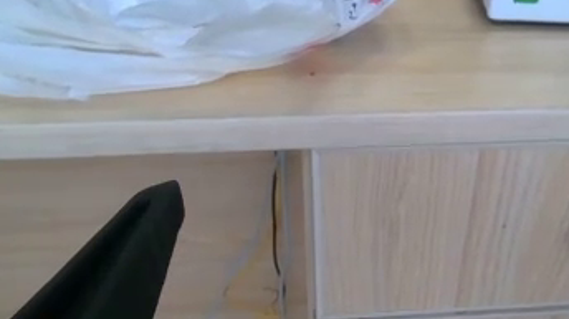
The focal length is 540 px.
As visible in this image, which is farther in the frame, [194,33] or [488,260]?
[488,260]

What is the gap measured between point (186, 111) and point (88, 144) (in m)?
0.06

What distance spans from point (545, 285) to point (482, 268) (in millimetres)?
54

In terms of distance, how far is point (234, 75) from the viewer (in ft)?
1.06

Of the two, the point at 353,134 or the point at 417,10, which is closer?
the point at 353,134

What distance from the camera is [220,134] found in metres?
0.29

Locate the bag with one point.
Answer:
(126,12)

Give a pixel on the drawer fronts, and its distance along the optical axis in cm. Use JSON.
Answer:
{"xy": [523, 243], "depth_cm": 33.4}

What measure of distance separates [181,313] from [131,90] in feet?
2.43

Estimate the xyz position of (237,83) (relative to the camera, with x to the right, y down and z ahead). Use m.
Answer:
(-0.025, -0.042, 0.316)

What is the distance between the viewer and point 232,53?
31.2cm

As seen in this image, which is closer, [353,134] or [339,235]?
[353,134]

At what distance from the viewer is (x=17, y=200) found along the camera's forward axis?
0.87 m

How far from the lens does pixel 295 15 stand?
1.015 ft

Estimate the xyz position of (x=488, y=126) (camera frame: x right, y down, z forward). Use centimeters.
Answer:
(11.2, -1.8, 28.4)

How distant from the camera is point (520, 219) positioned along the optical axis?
32.3 centimetres

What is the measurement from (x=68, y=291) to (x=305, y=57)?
0.26 metres

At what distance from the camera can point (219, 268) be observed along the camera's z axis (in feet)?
3.00

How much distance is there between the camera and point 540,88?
0.965ft
